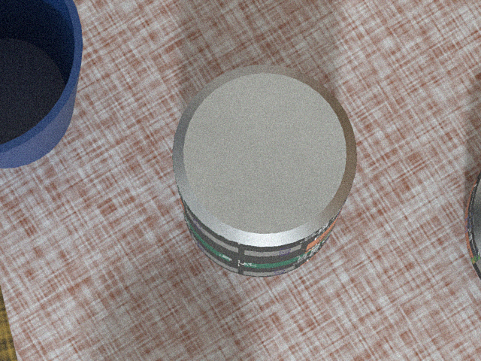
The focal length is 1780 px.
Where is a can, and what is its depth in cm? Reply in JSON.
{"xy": [263, 168], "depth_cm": 63.0}
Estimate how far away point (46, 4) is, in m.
0.691
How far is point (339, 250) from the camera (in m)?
0.748
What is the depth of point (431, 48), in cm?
76.1
